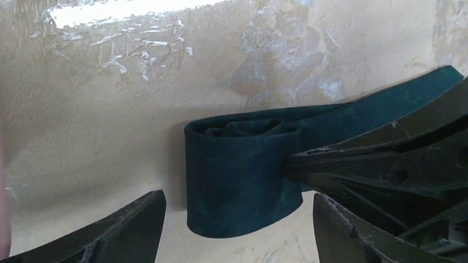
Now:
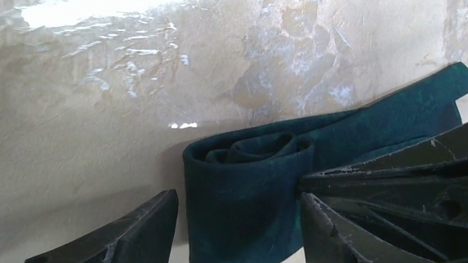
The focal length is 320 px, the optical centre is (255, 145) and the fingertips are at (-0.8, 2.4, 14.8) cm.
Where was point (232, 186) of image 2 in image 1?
[223, 155]
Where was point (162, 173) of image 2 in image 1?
[168, 145]
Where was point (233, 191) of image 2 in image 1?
[224, 159]
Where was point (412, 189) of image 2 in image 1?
[371, 161]
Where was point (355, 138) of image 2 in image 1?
[342, 128]
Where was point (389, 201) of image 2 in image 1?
[354, 173]
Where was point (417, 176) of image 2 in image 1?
[379, 152]
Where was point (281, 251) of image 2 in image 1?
[265, 216]
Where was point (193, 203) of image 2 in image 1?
[191, 168]
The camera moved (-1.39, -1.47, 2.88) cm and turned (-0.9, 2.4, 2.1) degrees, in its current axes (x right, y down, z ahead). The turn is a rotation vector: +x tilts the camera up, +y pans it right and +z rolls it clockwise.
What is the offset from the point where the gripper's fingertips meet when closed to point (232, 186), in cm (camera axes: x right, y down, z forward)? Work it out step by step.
Match in image 1: (223, 155)
Lens distortion: small
With the camera's turn undone = (223, 155) rotated by (0.9, -2.4, -2.1) degrees = (210, 151)
Disparity in y = 151 - 186 = -35 px
Pixels from centre = 151 - 145 = 6 px
Depth = (focal length · move down - pixels from centre · move ahead) / disparity = (320 · (-1.47) - 6 · 2.88) / (-35) = (-470.4 - 17.28) / (-35) = -487.68 / (-35) = 13.9 cm
Right of the camera = (x - centre x) · depth / focal length = (232 - 255) · 13.9 / 320 = -1.0 cm
Down from the camera = (y - centre y) · depth / focal length = (186 - 145) · 13.9 / 320 = 1.8 cm
Offset = (right, down, depth) - fingertips = (-1.0, 1.8, 13.9) - (-0.8, 2.4, 14.8) = (-0.2, -0.6, -0.9) cm
Between the fingers? maybe
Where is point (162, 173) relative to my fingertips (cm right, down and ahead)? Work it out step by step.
Match in image 1: (168, 145)
Lens distortion: small
With the camera's turn undone = (168, 145) rotated by (0.9, -2.4, -2.1) degrees = (153, 143)
Disparity in y = 143 - 173 = -30 px
Pixels from centre = 143 - 145 = -2 px
Depth = (focal length · move down - pixels from centre · move ahead) / disparity = (320 · (-1.47) - (-2) · 2.88) / (-30) = (-470.4 - (-5.76)) / (-30) = -464.64 / (-30) = 15.5 cm
Right of the camera = (x - centre x) · depth / focal length = (162 - 255) · 15.5 / 320 = -4.5 cm
Down from the camera = (y - centre y) · depth / focal length = (173 - 145) · 15.5 / 320 = 1.4 cm
Offset = (right, down, depth) - fingertips = (-4.5, 1.4, 15.5) - (-0.8, 2.4, 14.8) = (-3.7, -1.0, 0.7) cm
Between the fingers? maybe
